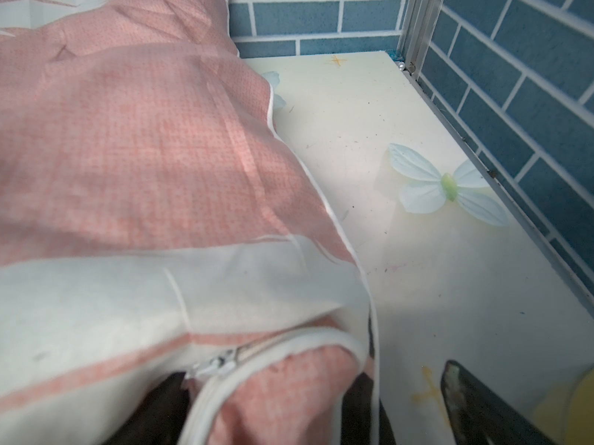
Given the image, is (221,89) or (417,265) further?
(417,265)

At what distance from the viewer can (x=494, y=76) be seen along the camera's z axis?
29.4 centimetres

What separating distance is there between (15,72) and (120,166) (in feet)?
0.38

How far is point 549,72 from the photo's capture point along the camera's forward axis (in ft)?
0.77

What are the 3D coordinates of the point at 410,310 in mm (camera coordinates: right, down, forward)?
(74, 53, 158)

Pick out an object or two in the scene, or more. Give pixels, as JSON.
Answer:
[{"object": "white zipper", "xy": [216, 363]}]

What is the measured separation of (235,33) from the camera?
1.167 feet

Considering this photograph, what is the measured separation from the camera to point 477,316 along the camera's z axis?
156 mm

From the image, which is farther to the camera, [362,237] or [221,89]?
[362,237]

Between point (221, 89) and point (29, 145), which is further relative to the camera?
point (221, 89)

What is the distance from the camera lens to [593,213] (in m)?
0.21

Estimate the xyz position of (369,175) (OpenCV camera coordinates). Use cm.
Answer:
(6.8, -4.1, 23.0)

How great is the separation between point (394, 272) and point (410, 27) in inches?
14.94

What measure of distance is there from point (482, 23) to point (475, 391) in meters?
0.40

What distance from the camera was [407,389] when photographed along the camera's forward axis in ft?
0.43

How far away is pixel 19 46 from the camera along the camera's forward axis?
170 mm

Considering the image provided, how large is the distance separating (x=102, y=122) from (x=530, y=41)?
0.38 meters

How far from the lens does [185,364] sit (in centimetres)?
7.6
